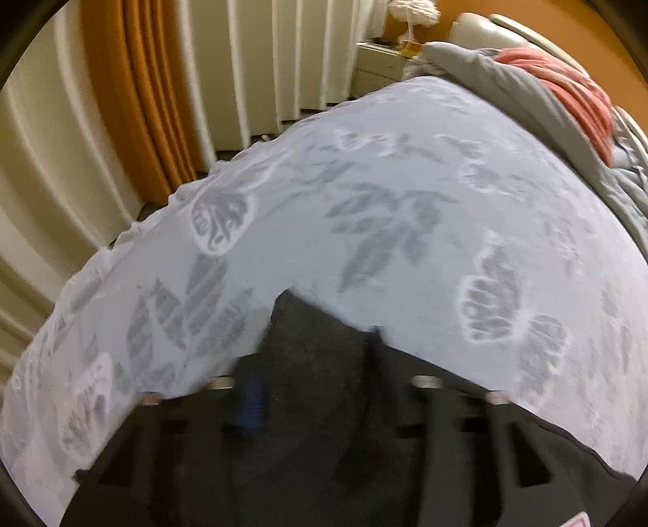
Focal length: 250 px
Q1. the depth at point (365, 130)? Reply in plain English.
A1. Seen from the camera, point (365, 130) lies at a depth of 25.0 centimeters.

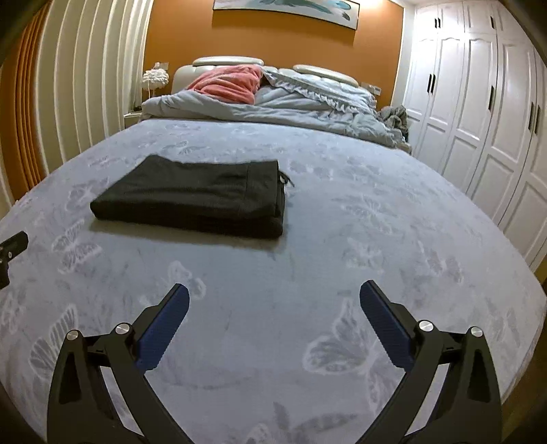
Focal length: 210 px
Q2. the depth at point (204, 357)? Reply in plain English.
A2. Seen from the camera, point (204, 357) lies at a depth of 14.8 centimeters.

